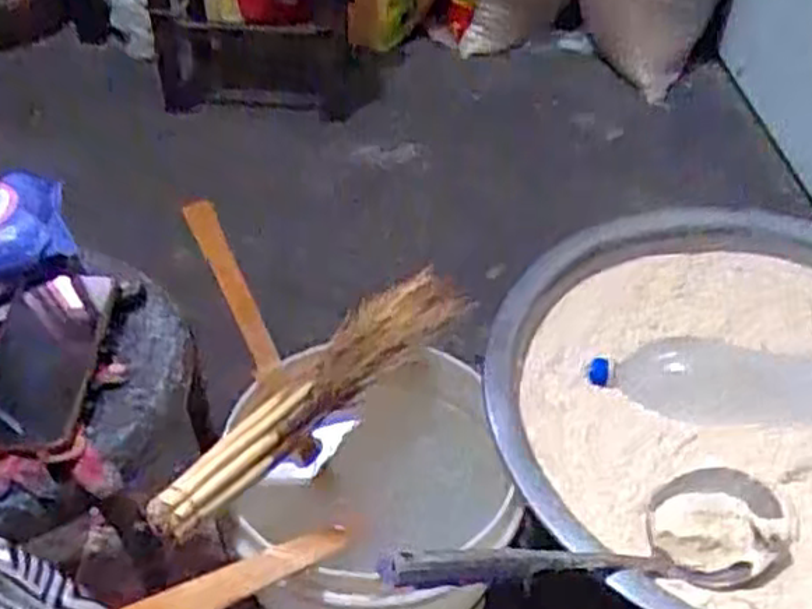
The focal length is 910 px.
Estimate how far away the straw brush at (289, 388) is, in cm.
79.5
